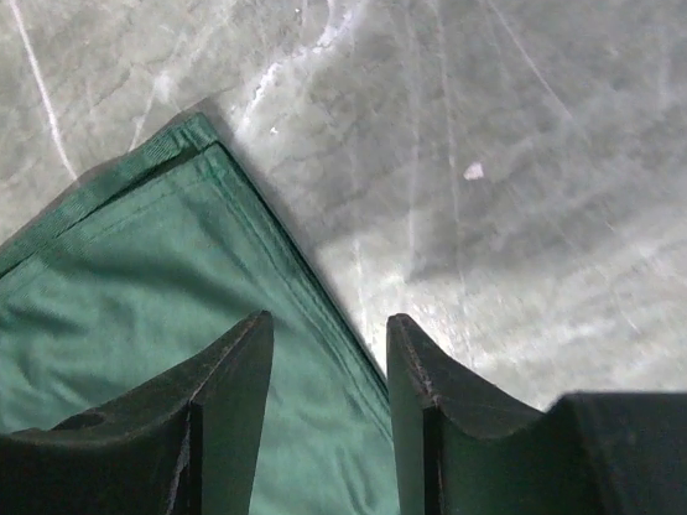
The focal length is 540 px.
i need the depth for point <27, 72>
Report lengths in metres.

Estimated at 0.168 metres.

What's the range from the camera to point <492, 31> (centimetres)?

The camera is 13.8 centimetres from point <492, 31>.

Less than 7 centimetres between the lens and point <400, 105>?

No

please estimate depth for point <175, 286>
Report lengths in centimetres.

It's about 18.3 centimetres away.

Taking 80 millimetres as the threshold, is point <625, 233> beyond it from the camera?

Yes

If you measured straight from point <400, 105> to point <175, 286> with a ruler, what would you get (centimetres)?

approx 9.6 centimetres

